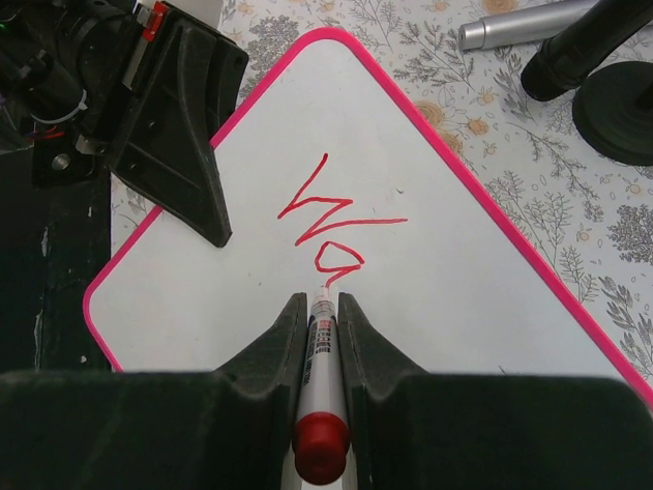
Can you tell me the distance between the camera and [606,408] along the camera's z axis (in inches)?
1.29

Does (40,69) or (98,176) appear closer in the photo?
(40,69)

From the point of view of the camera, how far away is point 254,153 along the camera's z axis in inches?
9.20

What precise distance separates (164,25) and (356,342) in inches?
7.93

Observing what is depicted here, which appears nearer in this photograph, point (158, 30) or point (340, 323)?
point (340, 323)

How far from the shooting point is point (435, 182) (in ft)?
0.66

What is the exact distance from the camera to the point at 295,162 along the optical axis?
226 mm

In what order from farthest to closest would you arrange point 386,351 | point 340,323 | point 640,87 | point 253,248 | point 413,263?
point 640,87
point 253,248
point 413,263
point 340,323
point 386,351

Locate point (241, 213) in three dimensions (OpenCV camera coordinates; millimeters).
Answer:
(-50, -18, 241)

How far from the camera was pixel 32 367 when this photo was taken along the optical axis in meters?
0.37

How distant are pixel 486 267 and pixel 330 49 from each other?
5.35 inches

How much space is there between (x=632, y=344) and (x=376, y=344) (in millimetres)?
339

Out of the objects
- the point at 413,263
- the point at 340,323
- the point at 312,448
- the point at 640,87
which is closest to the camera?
the point at 312,448

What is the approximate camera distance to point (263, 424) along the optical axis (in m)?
0.05

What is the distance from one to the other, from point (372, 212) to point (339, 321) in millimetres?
103

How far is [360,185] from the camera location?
0.21 metres

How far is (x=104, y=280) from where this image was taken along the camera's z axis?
287mm

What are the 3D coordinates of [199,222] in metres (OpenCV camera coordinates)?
(-0.076, -0.014, 0.245)

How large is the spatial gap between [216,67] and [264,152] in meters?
0.06

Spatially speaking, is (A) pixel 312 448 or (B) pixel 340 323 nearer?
(A) pixel 312 448

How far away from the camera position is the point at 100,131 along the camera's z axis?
23.7 centimetres

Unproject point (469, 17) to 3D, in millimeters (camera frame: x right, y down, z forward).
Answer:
(164, -261, 465)

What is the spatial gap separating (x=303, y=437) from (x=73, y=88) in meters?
0.48
